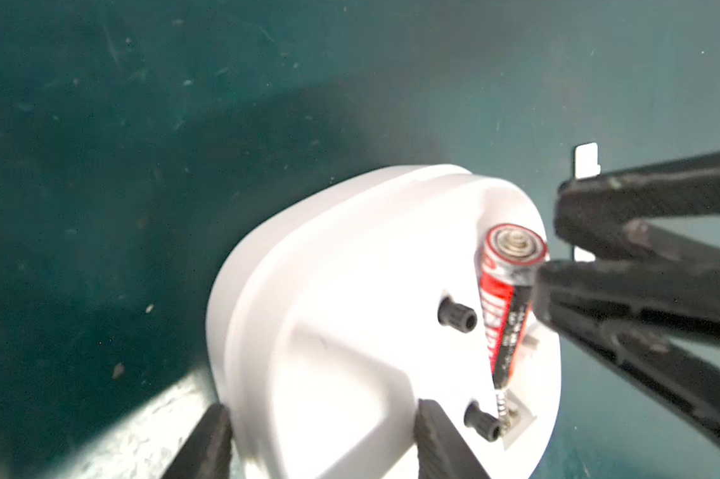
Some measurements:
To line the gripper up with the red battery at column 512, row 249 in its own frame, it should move 1.8 in to the right and 1.1 in up.
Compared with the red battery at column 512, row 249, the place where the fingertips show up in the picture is lower.
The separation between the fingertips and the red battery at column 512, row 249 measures 2.4 in.
